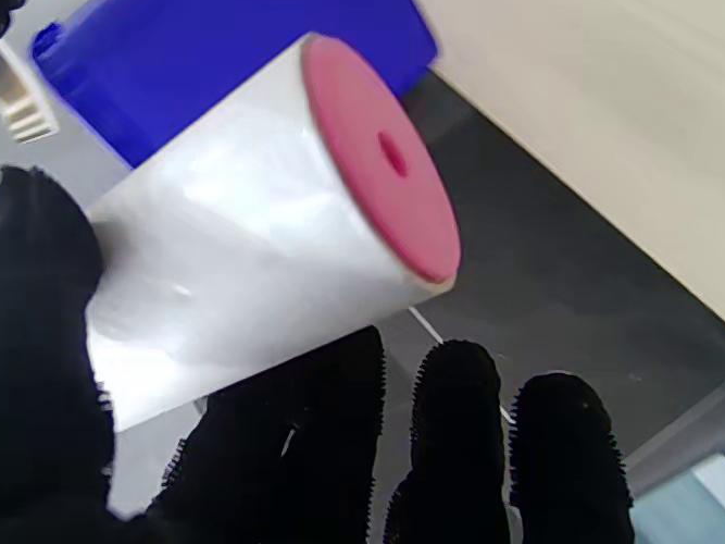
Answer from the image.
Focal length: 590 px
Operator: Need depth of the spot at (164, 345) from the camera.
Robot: 10.4 cm
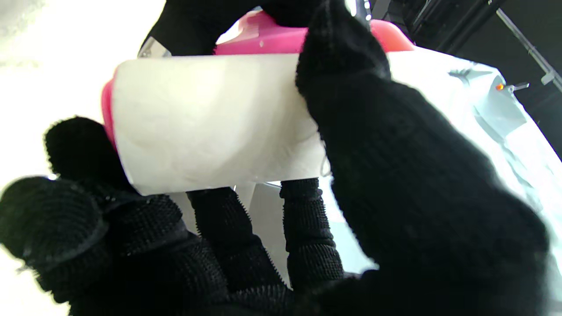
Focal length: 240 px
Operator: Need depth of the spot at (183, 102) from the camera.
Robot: 7.4 cm
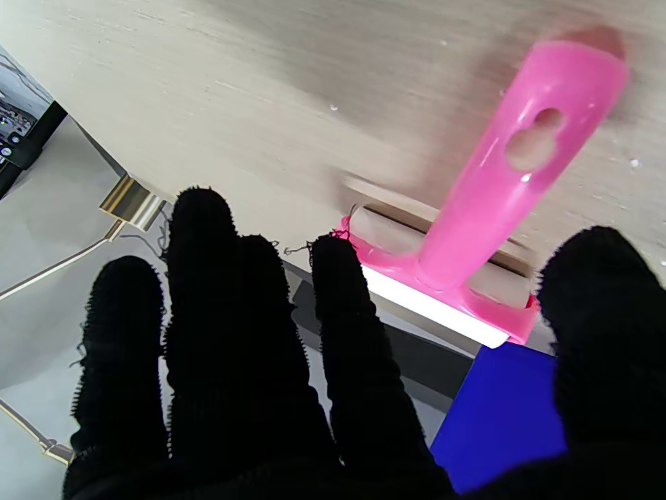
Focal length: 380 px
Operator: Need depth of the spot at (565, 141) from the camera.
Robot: 9.9 cm
